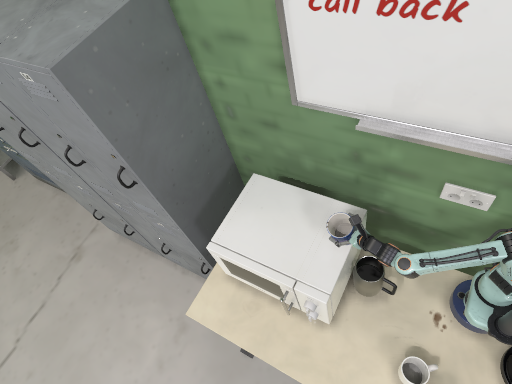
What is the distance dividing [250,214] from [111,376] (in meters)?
1.677

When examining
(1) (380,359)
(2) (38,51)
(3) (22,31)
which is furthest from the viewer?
(1) (380,359)

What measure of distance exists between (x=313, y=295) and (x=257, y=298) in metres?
0.365

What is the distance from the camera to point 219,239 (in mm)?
1228

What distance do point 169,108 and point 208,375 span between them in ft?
5.322

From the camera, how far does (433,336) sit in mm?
1156

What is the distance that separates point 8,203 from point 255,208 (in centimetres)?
310.6

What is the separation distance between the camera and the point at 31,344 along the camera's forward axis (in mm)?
2411

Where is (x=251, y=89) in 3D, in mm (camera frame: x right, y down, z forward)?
(-16, -370, 1238)

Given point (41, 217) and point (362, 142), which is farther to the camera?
point (41, 217)

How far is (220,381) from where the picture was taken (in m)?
2.023

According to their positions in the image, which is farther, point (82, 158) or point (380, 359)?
point (82, 158)

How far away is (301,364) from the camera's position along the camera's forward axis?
1192 mm

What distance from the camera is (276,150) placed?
1.478 metres

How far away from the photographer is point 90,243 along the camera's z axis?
9.193 feet

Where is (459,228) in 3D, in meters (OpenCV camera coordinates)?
(0.764, 0.137, 1.287)

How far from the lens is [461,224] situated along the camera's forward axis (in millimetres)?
1262

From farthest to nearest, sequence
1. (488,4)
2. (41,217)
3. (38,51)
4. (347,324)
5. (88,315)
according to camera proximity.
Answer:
(41,217), (88,315), (347,324), (38,51), (488,4)

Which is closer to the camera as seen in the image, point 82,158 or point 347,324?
point 347,324

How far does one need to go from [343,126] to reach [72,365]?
7.601 feet

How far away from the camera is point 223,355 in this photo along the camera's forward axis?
6.893ft

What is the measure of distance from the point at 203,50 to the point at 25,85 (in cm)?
56.1

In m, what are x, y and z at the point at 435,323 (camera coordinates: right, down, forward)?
(0.616, 0.451, 1.176)
